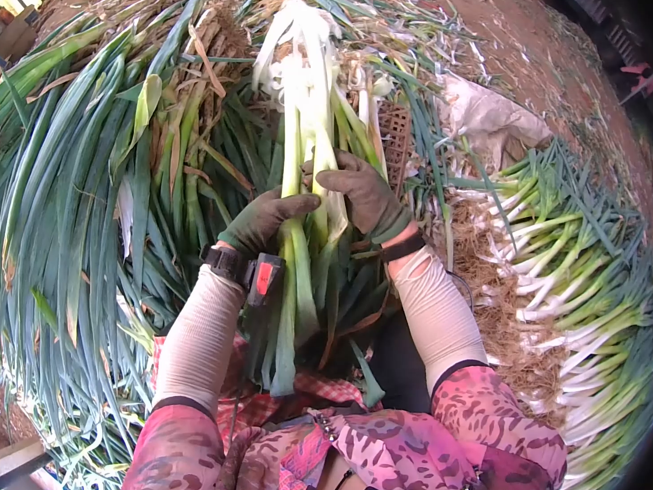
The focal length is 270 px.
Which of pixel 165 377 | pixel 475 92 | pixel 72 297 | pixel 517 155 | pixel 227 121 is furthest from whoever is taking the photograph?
pixel 517 155

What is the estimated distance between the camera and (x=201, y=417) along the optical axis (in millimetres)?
215

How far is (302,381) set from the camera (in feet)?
1.317

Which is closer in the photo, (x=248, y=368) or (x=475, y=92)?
(x=248, y=368)

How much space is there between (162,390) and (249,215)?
0.810ft

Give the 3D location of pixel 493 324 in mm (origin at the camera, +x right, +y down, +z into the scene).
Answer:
(511, 232, 685)

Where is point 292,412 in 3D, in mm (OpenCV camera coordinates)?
(-45, 284, 399)

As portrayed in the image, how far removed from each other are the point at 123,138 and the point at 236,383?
16.29 inches

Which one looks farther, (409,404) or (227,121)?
(227,121)

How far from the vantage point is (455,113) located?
3.100ft

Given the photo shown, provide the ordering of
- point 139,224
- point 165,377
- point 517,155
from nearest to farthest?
point 165,377
point 139,224
point 517,155

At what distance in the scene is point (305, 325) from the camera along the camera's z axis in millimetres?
366

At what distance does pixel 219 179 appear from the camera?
1.730 feet

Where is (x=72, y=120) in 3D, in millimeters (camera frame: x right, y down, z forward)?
(-362, -188, 239)

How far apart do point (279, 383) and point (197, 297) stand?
0.545 ft

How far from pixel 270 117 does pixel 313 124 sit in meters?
0.321

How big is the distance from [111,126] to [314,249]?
1.269 ft

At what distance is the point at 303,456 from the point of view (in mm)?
194

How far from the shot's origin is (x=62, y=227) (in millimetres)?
241

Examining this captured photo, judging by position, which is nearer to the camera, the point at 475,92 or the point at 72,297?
the point at 72,297

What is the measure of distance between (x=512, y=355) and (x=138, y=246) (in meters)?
0.907

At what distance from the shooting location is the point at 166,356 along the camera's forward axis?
0.849ft

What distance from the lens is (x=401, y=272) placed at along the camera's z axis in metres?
0.355
